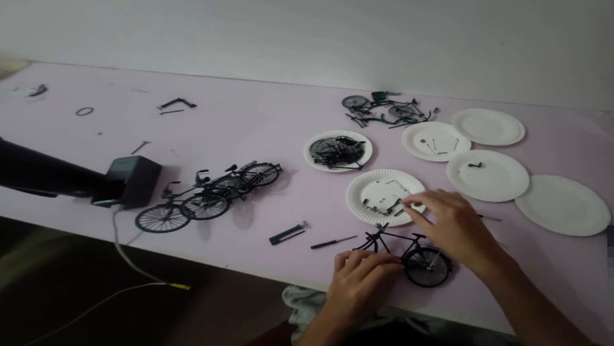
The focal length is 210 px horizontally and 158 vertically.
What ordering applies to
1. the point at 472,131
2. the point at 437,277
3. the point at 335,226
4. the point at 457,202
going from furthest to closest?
the point at 472,131 > the point at 335,226 > the point at 437,277 > the point at 457,202

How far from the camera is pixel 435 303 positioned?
0.253 meters

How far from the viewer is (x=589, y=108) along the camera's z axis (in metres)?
0.403

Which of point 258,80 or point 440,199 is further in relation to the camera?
point 258,80

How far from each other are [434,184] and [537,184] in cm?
20.9

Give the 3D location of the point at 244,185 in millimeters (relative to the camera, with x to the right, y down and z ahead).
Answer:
(-115, 34, 452)

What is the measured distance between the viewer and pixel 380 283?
9.45 inches

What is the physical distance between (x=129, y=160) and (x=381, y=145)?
52.9 centimetres

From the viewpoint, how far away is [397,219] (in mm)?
338

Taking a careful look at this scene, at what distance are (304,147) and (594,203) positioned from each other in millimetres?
596

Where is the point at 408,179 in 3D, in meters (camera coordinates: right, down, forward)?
(0.200, 0.017, 0.383)

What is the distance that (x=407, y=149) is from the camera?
0.435 m

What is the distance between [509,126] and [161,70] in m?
1.105

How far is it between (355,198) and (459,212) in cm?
19.9

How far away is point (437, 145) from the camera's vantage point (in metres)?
0.424

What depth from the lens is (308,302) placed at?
45.5 centimetres

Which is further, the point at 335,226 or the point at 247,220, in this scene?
the point at 247,220

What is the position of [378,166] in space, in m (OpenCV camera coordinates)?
(0.149, -0.018, 0.424)

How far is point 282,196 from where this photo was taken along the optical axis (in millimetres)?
447

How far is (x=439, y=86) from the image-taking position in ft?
1.738

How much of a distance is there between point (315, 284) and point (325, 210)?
154 mm

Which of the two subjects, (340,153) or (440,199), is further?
(340,153)

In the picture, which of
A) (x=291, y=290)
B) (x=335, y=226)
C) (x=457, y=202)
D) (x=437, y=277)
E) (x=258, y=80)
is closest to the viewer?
(x=457, y=202)
